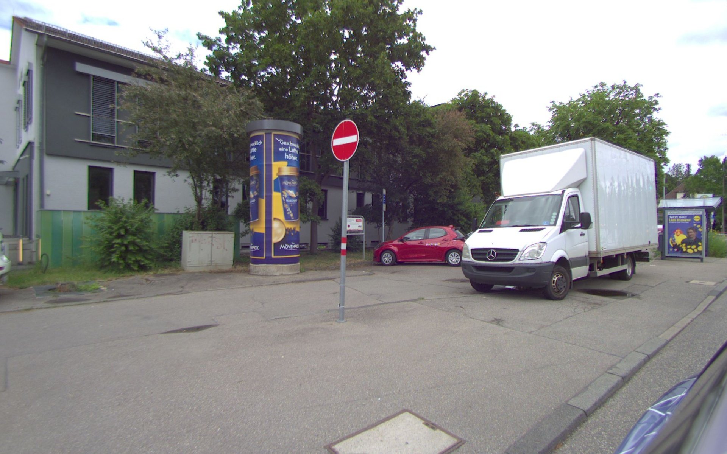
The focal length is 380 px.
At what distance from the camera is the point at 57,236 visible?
11229 mm

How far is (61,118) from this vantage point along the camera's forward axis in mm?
13358

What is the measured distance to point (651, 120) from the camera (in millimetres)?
40508

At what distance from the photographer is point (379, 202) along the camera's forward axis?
22.3 metres

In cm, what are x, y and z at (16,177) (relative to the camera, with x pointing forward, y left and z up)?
(1631, 1484, 190)

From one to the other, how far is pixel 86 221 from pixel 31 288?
324 centimetres

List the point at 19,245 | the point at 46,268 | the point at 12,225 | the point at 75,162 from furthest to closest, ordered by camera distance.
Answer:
1. the point at 12,225
2. the point at 75,162
3. the point at 19,245
4. the point at 46,268

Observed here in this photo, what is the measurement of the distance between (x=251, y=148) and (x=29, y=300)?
5.84 m

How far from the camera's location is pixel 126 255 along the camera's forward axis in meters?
10.6

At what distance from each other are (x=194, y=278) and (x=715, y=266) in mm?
17501

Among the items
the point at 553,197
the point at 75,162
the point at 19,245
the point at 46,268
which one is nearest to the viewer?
the point at 553,197

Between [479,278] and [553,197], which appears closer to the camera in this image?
[479,278]

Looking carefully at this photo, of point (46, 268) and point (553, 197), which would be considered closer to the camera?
point (553, 197)

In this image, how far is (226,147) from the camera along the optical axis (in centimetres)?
1301

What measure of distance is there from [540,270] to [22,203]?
18.9 m

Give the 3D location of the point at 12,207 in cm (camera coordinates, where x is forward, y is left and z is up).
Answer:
(1909, 1757, 74)

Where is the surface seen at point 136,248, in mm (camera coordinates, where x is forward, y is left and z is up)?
(10629, 6288, -706)

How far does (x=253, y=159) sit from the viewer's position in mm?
10529

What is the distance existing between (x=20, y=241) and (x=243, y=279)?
8.97 metres

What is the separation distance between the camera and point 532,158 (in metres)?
9.33

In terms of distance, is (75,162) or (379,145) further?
(379,145)

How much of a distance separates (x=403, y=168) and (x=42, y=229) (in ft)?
43.4

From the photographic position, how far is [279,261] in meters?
10.4
